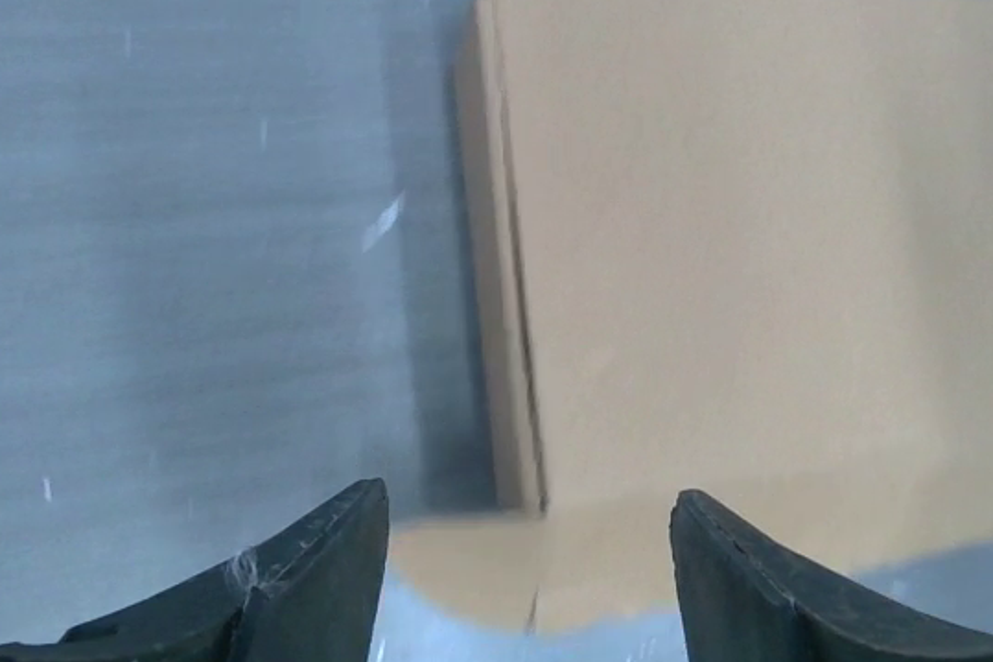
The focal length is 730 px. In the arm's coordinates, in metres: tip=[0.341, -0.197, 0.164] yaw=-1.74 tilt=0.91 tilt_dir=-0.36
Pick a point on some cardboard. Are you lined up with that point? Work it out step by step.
Cardboard: at (787, 218)
Where the gripper would land if it went straight down: (437, 453)
Gap right in the image ≈ 0.118 m
Gap up in the image ≈ 0.089 m
Image right, in the arm's axes = (cos(yaw), sin(yaw)) = (cos(-1.74), sin(-1.74)) = (-0.168, -0.986)
Image up, in the arm's axes = (-sin(yaw), cos(yaw)) = (0.986, -0.168)
Move = gap right · image right + gap up · image up = 0.118 · (-0.168, -0.986) + 0.089 · (0.986, -0.168) = (0.068, -0.131) m
New position = tip + move = (0.341, -0.197) + (0.068, -0.131) = (0.409, -0.328) m
Length of the move = √(0.068² + (-0.131)²) = 0.148 m
Lined up (within 0.02 m)? 0.148 ≥ 0.02, so no
